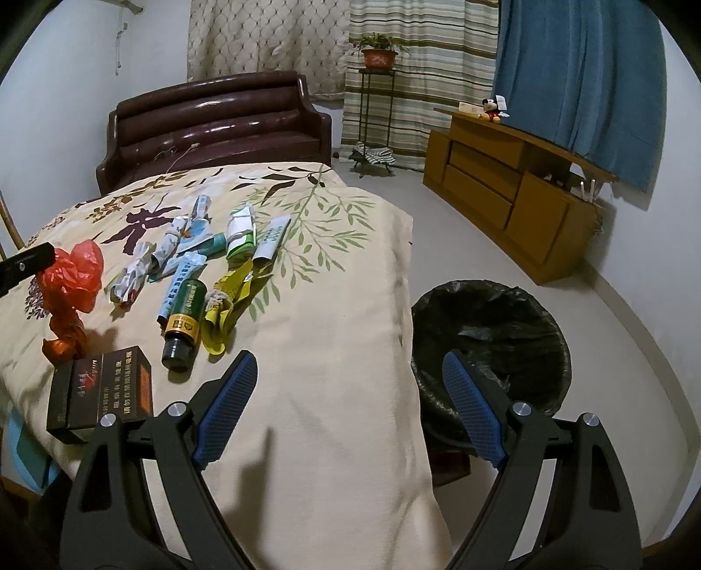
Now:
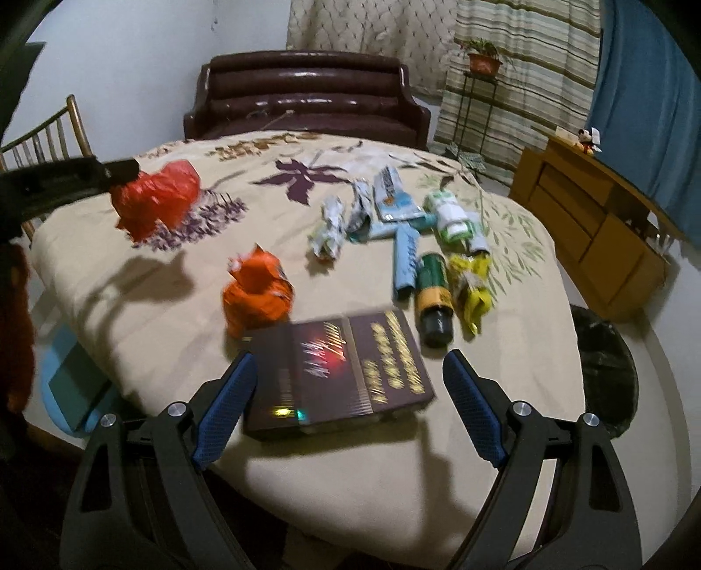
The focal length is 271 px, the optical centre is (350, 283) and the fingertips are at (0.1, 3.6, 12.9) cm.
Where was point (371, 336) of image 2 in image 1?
[113, 369]
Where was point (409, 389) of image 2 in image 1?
[122, 409]
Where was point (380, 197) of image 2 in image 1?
[184, 230]
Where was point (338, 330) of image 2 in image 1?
[97, 364]
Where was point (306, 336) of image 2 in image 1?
[81, 369]
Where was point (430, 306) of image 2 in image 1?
[166, 334]
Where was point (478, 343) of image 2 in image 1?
[221, 362]
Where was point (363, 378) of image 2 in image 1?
[101, 399]
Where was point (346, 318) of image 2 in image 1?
[103, 355]
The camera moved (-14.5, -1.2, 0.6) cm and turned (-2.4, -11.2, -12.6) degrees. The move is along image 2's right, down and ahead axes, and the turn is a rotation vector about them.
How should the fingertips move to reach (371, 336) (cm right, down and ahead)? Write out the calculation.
Same point in image 1: (113, 369)
Lens distortion: too large to triangulate
Estimated depth ≈ 13.9 cm
Right of the camera = (x − centre x) × depth / focal length = (371 − 350) × 13.9 / 271 = 1.1 cm
Down from the camera = (y − centre y) × depth / focal length = (336 − 283) × 13.9 / 271 = 2.7 cm
Offset = (right, down, depth) − fingertips = (1.1, 2.7, 13.9) − (0.1, 3.6, 12.9) = (1.0, -0.9, 1.0) cm
Would closing now pinch that exact spot? maybe
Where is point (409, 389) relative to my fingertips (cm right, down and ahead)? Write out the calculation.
Same point in image 1: (122, 409)
Lens distortion: too large to triangulate
Estimated depth ≈ 11.8 cm
Right of the camera ≈ 2.7 cm
Down from the camera ≈ 5.0 cm
Offset = (right, down, depth) − fingertips = (2.7, 5.0, 11.8) − (0.1, 3.6, 12.9) = (2.6, 1.4, -1.1) cm
Would closing now pinch that exact spot? maybe
